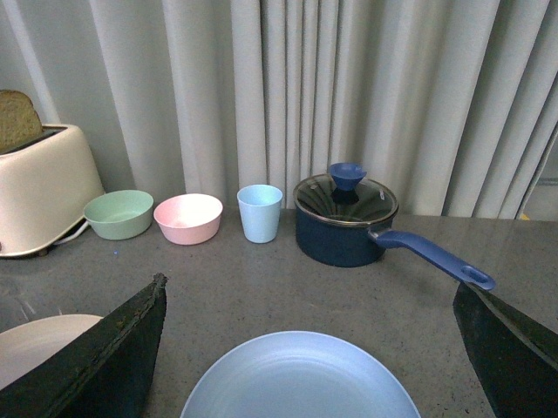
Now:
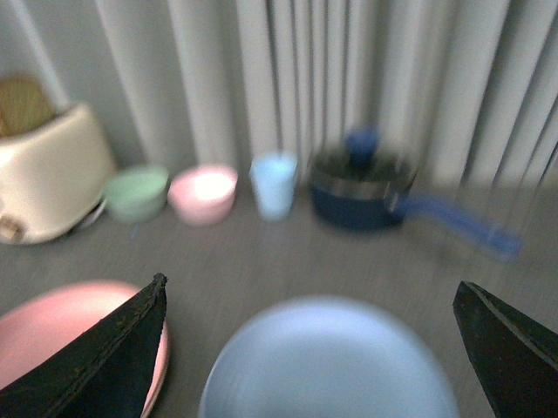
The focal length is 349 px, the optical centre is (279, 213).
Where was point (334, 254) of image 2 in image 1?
[315, 284]
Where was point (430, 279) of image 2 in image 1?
[408, 314]
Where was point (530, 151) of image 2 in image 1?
[505, 191]
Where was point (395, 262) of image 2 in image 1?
[375, 295]
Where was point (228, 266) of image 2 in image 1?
[209, 292]
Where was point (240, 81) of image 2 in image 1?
[231, 110]
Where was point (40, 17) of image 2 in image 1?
[38, 37]
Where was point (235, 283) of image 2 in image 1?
[216, 310]
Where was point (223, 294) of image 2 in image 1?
[202, 321]
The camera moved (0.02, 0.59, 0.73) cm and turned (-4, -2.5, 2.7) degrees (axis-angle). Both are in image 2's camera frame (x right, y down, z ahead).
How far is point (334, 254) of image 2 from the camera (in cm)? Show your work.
In image 1: (315, 284)
Lens distortion: small
Corrected for the turn = (315, 284) rotated by (4, 2.5, -2.7) degrees = (333, 257)
Parallax in y = 257 − 254 = 3 px, too small to triangulate
Depth ≈ 49.4 cm
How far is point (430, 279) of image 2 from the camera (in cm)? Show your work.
In image 1: (408, 314)
Lens distortion: small
Corrected for the turn = (408, 314) rotated by (4, 2.5, -2.7) degrees = (427, 283)
Parallax in y = 283 − 279 = 4 px, too small to triangulate
Depth ≈ 44.8 cm
